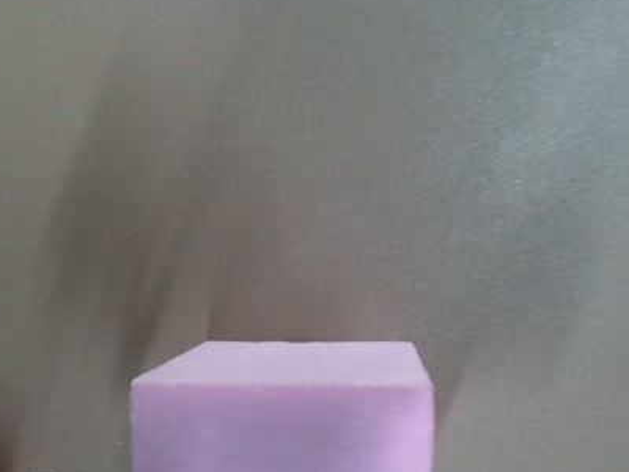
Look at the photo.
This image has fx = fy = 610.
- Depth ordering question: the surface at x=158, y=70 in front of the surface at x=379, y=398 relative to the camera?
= No.
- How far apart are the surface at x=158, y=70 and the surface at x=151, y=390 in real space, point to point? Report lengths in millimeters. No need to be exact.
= 103
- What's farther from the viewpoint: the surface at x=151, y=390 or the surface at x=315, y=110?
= surface at x=315, y=110
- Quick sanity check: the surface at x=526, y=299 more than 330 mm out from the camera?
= No.
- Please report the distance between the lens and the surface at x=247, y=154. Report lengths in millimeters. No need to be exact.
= 183
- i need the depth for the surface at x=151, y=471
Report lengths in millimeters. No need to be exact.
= 122
